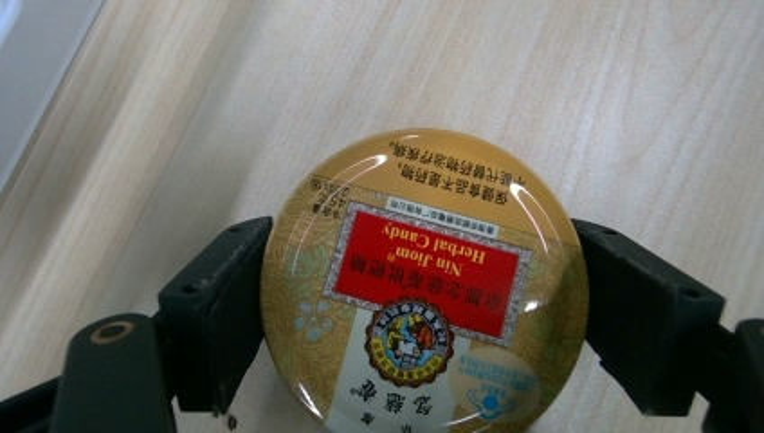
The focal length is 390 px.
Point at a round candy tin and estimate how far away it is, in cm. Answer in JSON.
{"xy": [426, 293], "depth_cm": 8.3}
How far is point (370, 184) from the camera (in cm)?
7.3
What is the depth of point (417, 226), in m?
0.072
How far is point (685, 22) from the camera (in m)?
0.115
